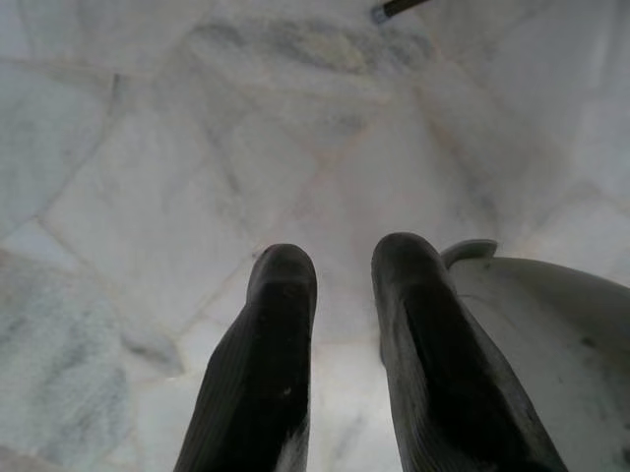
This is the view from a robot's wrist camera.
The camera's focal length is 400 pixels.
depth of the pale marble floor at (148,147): 0.683m.
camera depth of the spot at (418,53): 0.644m.
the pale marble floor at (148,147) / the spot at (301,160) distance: 0.266m.
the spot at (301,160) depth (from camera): 0.658m.
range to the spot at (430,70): 0.642m.
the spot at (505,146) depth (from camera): 0.626m.
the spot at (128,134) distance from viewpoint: 0.689m.
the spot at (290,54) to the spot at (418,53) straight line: 0.208m.
